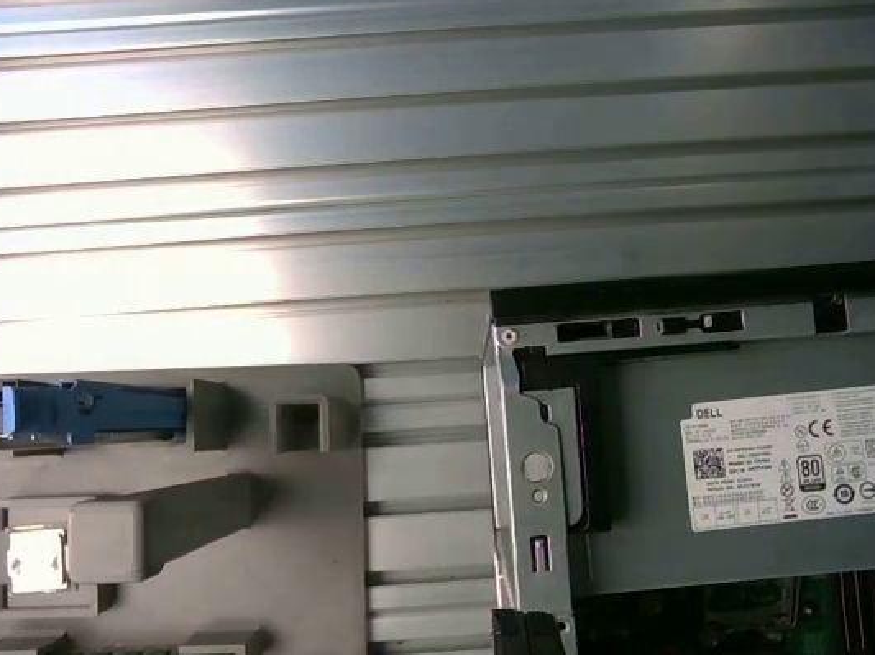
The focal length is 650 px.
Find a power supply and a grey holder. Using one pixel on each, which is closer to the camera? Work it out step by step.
Power supply: pixel (754, 480), depth ≈ 21.7 cm
Grey holder: pixel (324, 545), depth ≈ 36.6 cm
Comparison: 21.7 < 36.6
Closer: power supply
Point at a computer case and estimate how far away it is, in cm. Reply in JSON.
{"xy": [522, 462], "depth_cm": 20.2}
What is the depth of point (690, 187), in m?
0.38
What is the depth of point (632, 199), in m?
0.38
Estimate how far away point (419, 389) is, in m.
0.38
